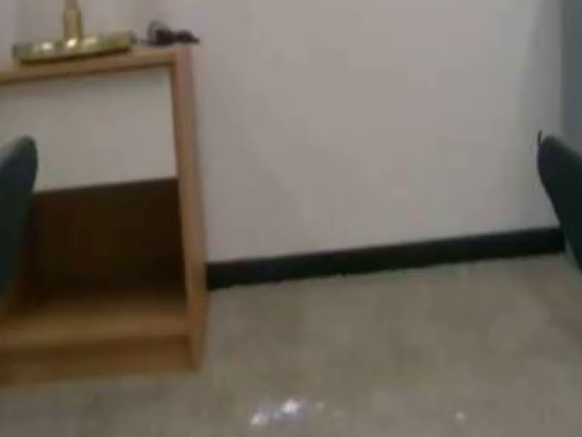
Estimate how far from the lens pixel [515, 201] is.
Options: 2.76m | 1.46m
1.46m
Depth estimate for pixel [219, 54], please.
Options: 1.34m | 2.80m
1.34m
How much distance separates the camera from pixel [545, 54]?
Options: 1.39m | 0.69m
1.39m
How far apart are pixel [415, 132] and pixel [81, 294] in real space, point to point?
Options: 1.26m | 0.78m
0.78m
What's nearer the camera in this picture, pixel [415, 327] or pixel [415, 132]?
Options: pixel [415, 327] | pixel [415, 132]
pixel [415, 327]
